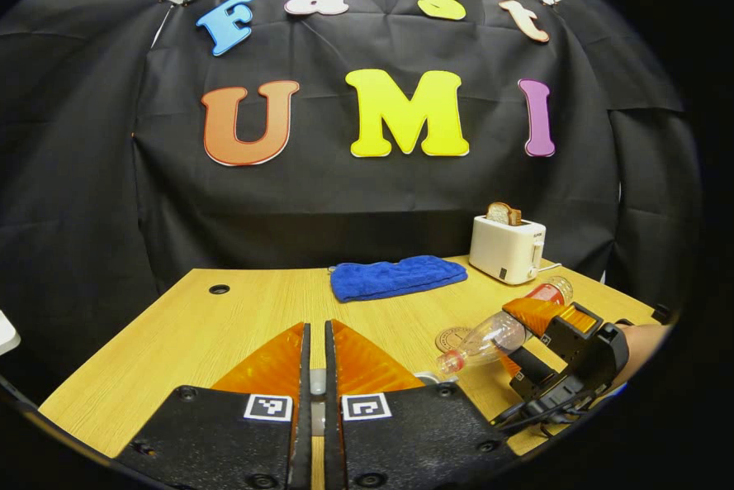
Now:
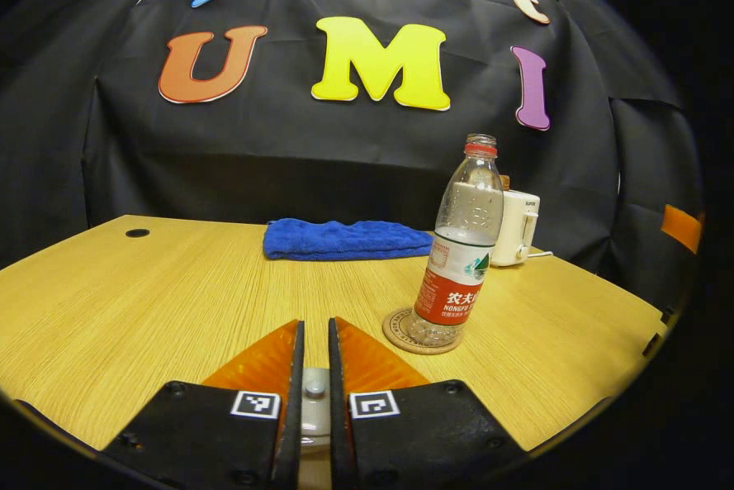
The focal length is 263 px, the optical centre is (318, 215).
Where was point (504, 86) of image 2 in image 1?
[514, 121]
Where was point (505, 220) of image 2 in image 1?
[518, 249]
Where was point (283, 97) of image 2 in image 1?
[326, 156]
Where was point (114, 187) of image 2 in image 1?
[173, 243]
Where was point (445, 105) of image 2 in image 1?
[465, 150]
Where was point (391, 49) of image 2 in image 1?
[415, 100]
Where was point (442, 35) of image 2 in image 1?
[458, 79]
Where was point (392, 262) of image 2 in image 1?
[433, 292]
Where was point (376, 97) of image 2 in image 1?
[407, 150]
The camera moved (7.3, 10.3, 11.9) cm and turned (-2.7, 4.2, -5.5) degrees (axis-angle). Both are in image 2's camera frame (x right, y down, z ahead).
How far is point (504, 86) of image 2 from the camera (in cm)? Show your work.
Match in image 1: (514, 121)
Lens distortion: too large to triangulate
Depth by eye: about 49.8 cm
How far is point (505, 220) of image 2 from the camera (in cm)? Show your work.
Match in image 1: (518, 249)
Lens distortion: too large to triangulate
Depth by eye: about 38.2 cm
